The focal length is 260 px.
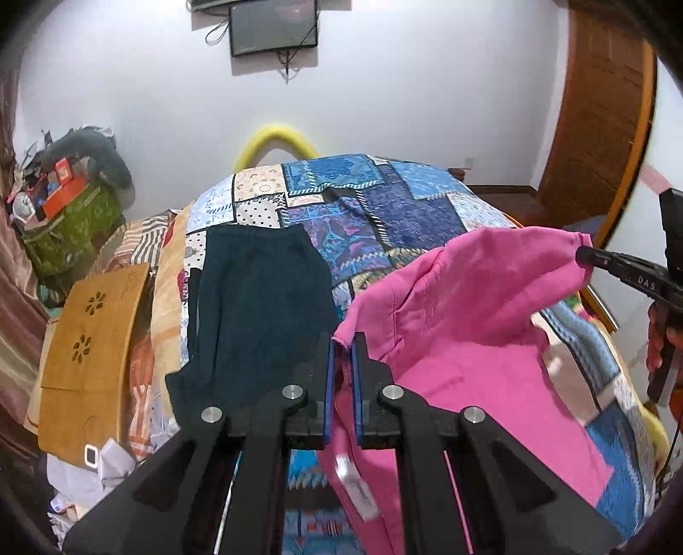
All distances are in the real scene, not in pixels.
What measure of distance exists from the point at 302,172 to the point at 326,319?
0.441m

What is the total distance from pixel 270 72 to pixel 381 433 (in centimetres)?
138.9

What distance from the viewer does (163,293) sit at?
1.451 ft

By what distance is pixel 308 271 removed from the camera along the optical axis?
39.2 centimetres

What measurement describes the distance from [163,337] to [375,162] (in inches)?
26.52

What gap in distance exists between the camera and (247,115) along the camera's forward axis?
1070mm

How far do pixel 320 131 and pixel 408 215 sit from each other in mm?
949

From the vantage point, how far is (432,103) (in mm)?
1231

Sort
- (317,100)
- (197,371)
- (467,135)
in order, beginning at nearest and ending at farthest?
(197,371), (317,100), (467,135)

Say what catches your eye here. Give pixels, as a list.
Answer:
- pink pants (469, 307)

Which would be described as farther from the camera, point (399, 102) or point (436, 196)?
point (399, 102)

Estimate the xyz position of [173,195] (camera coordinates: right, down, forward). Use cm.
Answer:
(-97.6, -45.8, 123.0)

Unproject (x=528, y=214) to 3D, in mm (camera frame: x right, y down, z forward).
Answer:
(1442, -471, 1623)

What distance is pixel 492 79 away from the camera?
1128 millimetres

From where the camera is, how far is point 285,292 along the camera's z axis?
0.367 meters

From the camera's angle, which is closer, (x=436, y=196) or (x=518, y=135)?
(x=436, y=196)

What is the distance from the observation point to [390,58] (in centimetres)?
100.1

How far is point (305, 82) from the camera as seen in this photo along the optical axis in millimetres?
1027
